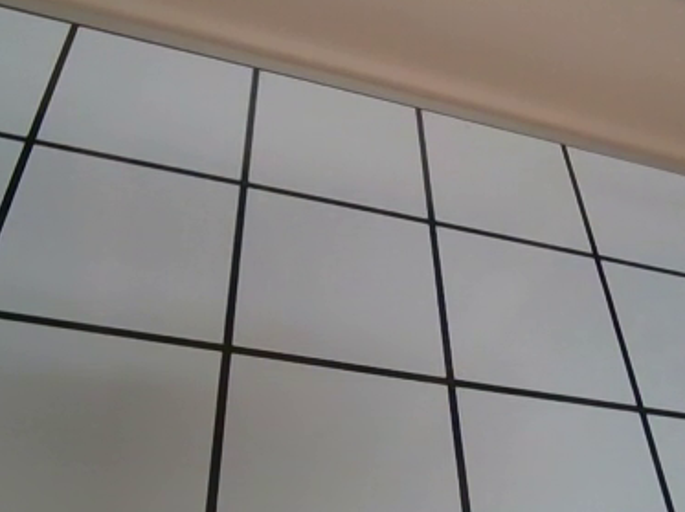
### Tell me the distance from the viewpoint to pixel (241, 144). Give it in cm.
38.8 cm, roughly.

### In this image, which is closer: pixel (149, 382) or pixel (272, 105)?
Pixel (149, 382) is nearer.

### the depth at pixel (581, 173)? Give it in cm.
Looks like 45.9 cm.

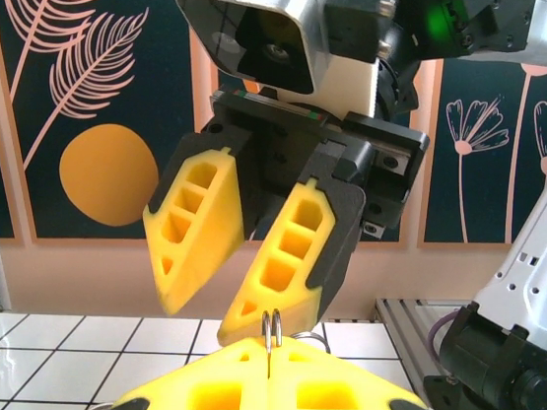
### Tell me the distance from the viewpoint to pixel (126, 134). Give it in cm.
65.4 cm, roughly.

### In this image, which is closer: pixel (57, 340) or pixel (79, 243)?
Pixel (57, 340) is nearer.

### the depth at pixel (97, 144)? Give it in cm.
Looks like 65.9 cm.

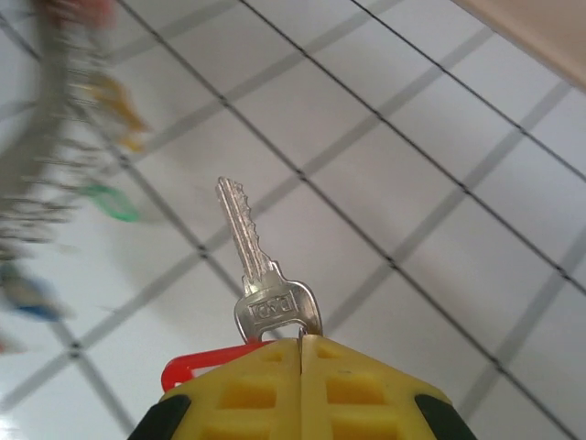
### Tell me the distance from the viewpoint to pixel (295, 374). Give it in cm.
7.0 cm, roughly.

### In this image, which is closer: pixel (77, 149) or pixel (180, 73)?
Pixel (77, 149) is nearer.

### the depth at pixel (204, 417)? Give it in cm.
Looks like 5.8 cm.

